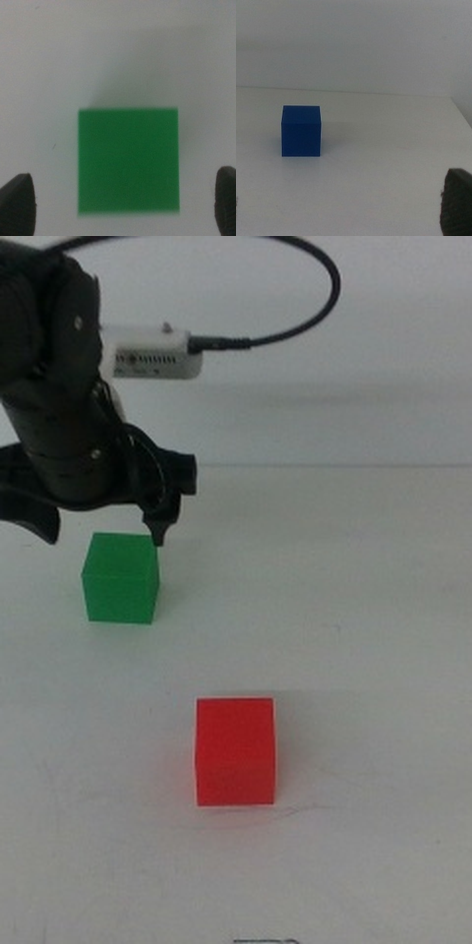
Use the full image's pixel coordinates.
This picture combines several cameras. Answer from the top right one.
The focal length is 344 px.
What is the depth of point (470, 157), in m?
0.472
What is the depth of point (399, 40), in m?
0.619
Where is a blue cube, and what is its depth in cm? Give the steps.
Pixel: (300, 131)
Edges: (301, 105), (301, 156)
Apparent size = 156 - 105 = 51 px
Real size: about 6.8 cm
Distance = focal length * real size / apparent size = 344 * 6.8 / 51 = 45.9 cm
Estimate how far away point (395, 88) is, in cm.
65.7
